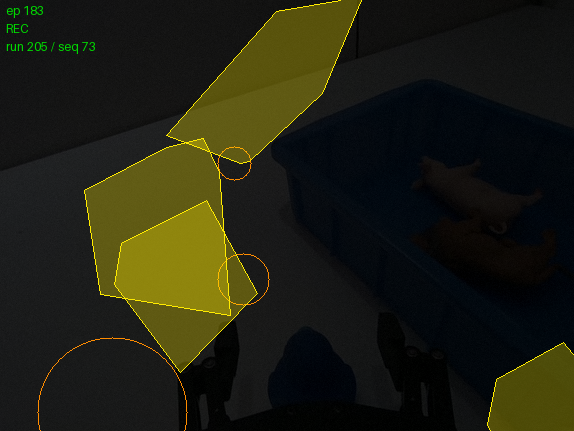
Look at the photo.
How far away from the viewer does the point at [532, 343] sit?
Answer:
13.6 centimeters
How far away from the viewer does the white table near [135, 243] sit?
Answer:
29.8 centimeters
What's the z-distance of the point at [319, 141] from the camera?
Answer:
27.6 centimeters
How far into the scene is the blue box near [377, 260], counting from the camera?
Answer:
20.8 centimeters
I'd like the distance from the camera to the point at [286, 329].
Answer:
23.1 centimeters
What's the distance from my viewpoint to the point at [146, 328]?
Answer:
23.9 centimeters
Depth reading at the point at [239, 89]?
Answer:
50.5 centimeters
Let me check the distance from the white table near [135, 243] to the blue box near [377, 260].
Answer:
20.2 centimeters
